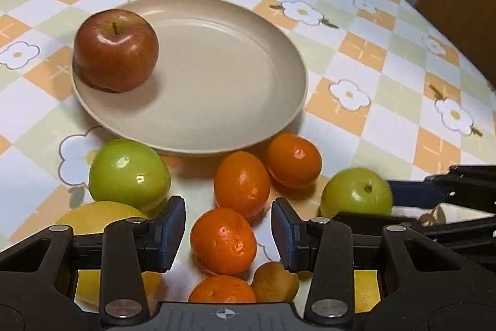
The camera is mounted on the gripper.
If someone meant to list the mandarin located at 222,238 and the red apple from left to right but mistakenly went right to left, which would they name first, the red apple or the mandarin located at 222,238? The mandarin.
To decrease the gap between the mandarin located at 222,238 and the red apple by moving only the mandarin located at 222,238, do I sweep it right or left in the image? Left.
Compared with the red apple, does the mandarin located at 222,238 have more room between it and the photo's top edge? Yes.
